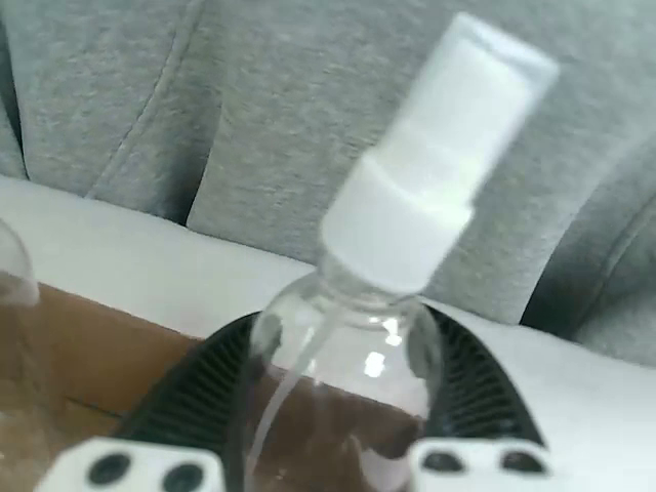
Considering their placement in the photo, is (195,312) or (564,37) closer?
(564,37)

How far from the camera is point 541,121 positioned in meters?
0.18

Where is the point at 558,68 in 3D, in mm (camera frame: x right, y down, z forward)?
(78, -63, 164)

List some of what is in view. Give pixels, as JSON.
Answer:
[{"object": "bottle", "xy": [349, 337]}]

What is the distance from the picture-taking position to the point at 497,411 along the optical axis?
0.09m

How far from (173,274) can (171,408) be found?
162 millimetres

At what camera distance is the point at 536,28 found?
15.8cm

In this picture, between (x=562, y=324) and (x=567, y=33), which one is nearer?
(x=567, y=33)

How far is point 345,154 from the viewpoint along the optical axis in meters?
0.21

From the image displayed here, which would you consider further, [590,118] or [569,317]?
[569,317]

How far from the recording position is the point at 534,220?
0.20 metres

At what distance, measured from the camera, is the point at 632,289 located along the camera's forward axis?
246 millimetres

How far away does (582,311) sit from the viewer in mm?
265

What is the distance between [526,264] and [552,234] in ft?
0.07

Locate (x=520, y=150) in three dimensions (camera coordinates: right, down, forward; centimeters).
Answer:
(7.4, -3.9, 18.6)

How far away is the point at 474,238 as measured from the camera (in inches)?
8.61

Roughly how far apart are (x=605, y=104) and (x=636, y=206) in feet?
0.26

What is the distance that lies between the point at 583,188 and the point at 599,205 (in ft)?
0.14
